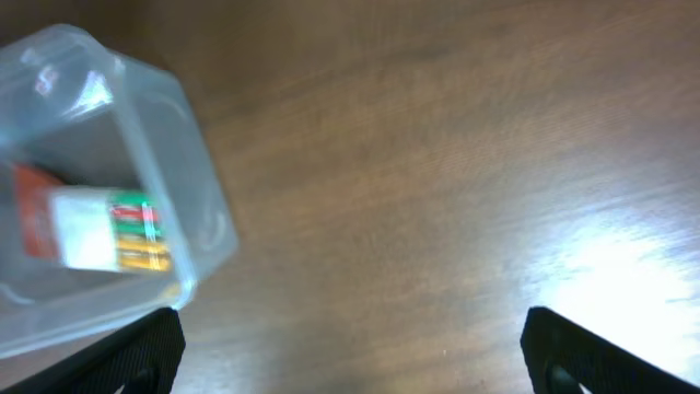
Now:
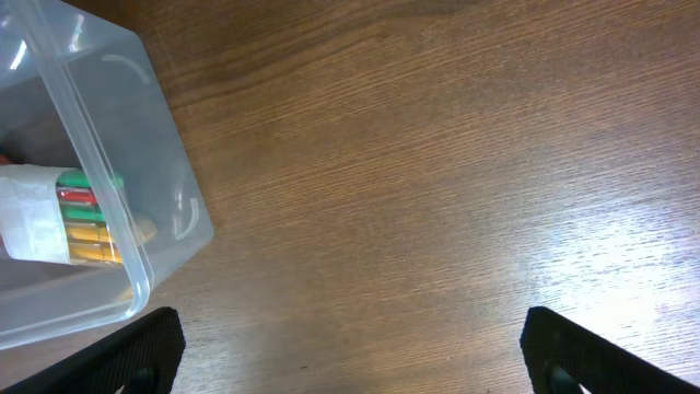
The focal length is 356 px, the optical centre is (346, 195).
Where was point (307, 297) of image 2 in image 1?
[319, 299]
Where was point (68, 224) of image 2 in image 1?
[118, 237]
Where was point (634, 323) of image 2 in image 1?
[607, 316]
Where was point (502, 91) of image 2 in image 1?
[481, 118]
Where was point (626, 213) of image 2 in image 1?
[592, 219]
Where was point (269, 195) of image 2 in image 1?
[286, 210]
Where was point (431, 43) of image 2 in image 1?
[420, 80]
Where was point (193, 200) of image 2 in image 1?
[220, 216]
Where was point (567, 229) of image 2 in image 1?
[542, 234]
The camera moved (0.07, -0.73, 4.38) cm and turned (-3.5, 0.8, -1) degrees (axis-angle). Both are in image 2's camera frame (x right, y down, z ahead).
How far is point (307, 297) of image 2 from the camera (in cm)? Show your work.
Same point in image 1: (319, 299)
Lens distortion: small
With the camera's turn undone = (319, 299) rotated by (3.5, -0.8, 1) degrees = (313, 275)
Shift in y = 275 - 297 = -22 px
Pixels from centre = 275 - 195 = 80 px
Depth = (focal length × move down - pixels from centre × move ahead) / shift = (356 × (-0.73) - 80 × 4.38) / (-22) = (-259.88 - 350.4) / (-22) = -610.28 / (-22) = 27.7 cm
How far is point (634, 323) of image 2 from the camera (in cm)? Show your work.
Same point in image 1: (607, 316)
Lens distortion: small
With the camera's turn undone = (607, 316) rotated by (3.5, -0.8, 1) degrees = (593, 295)
Shift in x = 593 - 634 = -41 px
Pixels from centre = 593 - 346 = 247 px
Depth = (focal length × move right - pixels from centre × move ahead) / shift = (356 × 0.07 - 247 × 4.38) / (-41) = (24.92 - 1081.86) / (-41) = -1056.94 / (-41) = 25.8 cm
